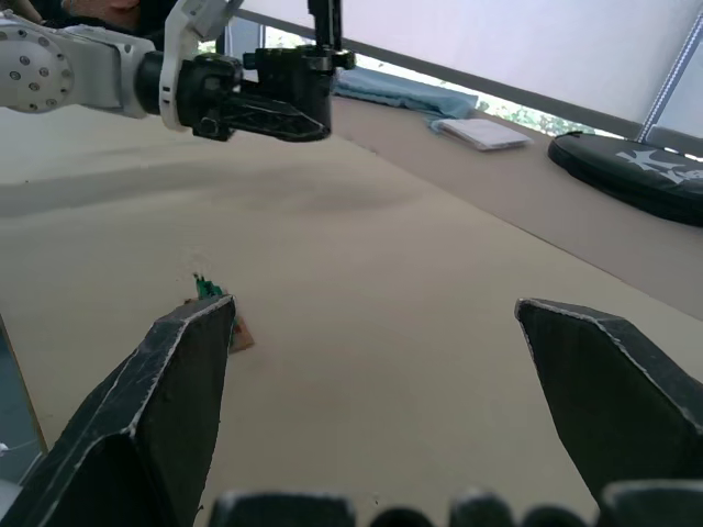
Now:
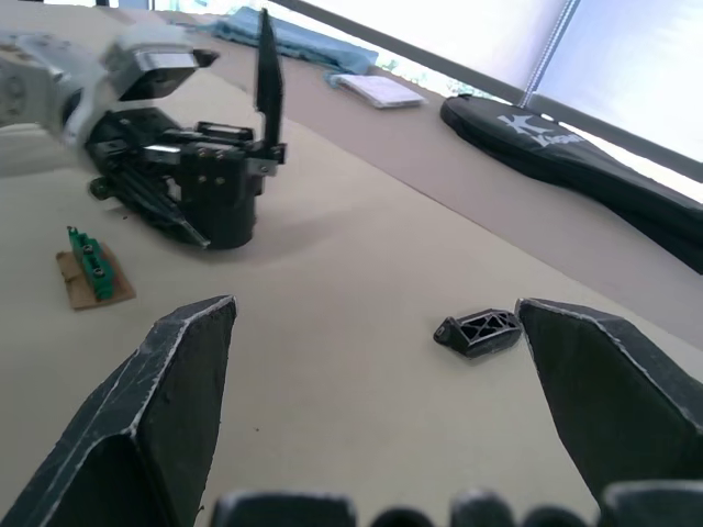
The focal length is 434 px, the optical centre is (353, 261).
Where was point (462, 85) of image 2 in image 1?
[573, 123]
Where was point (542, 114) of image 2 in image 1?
[665, 147]
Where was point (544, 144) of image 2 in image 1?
[677, 181]
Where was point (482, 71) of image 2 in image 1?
[591, 107]
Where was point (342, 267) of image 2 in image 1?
[459, 319]
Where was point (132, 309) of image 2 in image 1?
[252, 358]
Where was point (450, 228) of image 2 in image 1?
[575, 277]
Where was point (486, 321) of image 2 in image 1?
hidden
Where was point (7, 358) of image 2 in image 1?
hidden
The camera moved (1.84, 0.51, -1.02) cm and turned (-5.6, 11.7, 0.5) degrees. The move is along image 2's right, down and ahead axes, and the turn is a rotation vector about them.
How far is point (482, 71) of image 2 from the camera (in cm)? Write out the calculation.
In image 1: (591, 107)
Lens distortion: small
Corrected for the turn = (591, 107) rotated by (5.6, -11.7, -0.5) degrees = (491, 71)
Shift in x = 491 − 482 = 9 px, too small to triangulate
Estimated depth ≈ 91.5 cm
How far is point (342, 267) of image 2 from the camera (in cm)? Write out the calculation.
In image 1: (459, 319)
Lens distortion: small
Corrected for the turn = (459, 319) rotated by (5.6, -11.7, -0.5) degrees = (368, 275)
Shift in x = 368 − 342 = 26 px
Pixels from centre = 368 − 353 = 15 px
Depth = (focal length × move right − pixels from centre × move ahead) ÷ shift = (434 × 1.84 − 15 × (-1.02)) ÷ 26 = (798.56 − (-15.3)) ÷ 26 = 813.86 ÷ 26 = 31.3 cm
